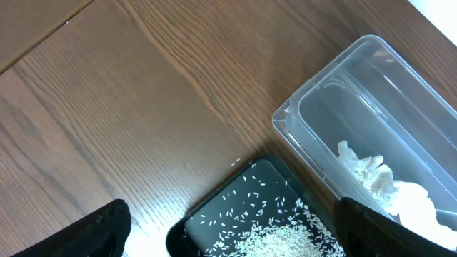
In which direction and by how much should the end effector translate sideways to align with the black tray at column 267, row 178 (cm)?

right: 5.5

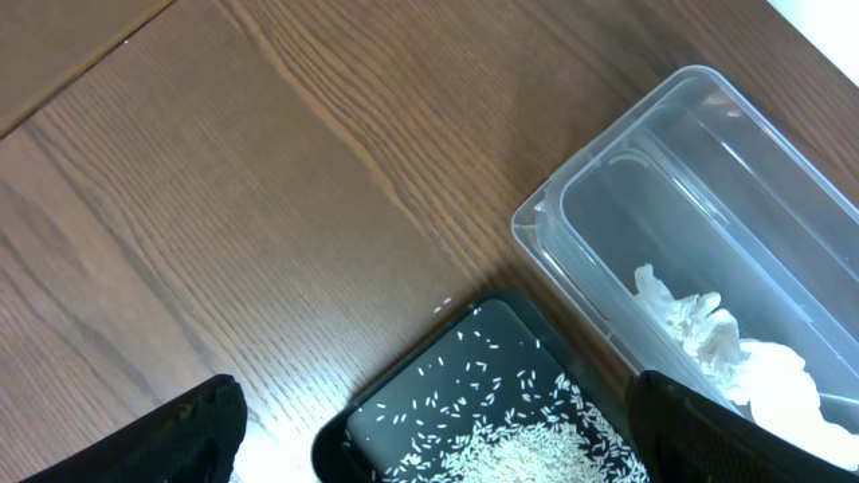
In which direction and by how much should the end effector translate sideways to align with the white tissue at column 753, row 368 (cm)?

right: 22.2

